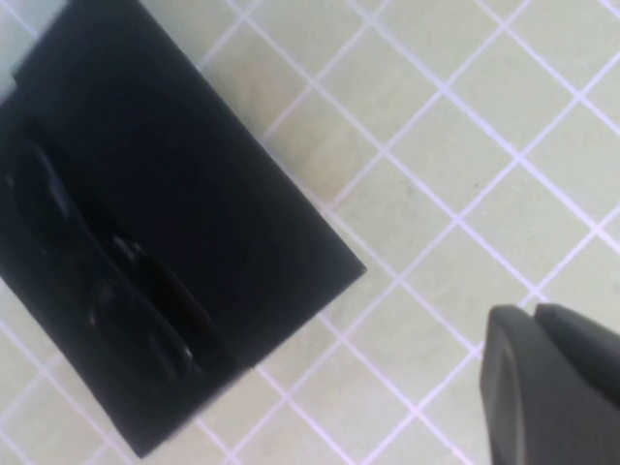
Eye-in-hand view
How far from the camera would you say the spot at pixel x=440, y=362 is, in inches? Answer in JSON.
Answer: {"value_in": 11.2}
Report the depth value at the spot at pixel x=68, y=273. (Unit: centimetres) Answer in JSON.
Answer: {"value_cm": 26.8}
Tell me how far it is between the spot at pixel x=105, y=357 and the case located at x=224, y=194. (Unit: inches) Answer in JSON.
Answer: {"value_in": 3.7}
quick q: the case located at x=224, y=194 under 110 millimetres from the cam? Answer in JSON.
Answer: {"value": false}
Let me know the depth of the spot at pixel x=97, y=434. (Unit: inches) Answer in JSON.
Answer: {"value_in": 11.7}
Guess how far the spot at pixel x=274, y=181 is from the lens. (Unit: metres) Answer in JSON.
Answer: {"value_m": 0.241}
